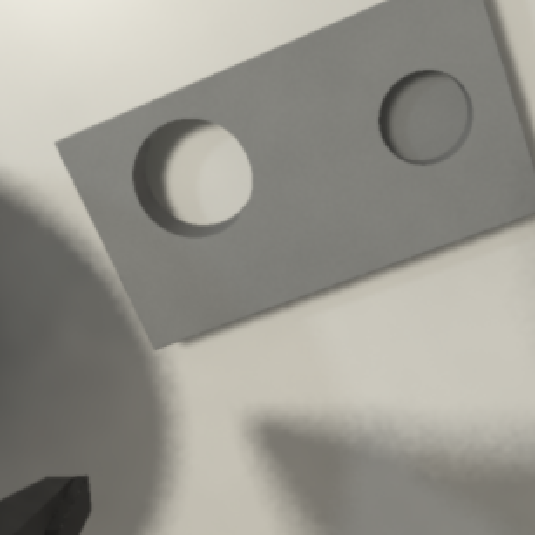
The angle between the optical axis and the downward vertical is 18°.
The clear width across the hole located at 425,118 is 1.9 cm.
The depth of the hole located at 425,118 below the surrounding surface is 0.6 cm.
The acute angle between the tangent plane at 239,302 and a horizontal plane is 0°.
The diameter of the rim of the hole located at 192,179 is 2.6 cm.
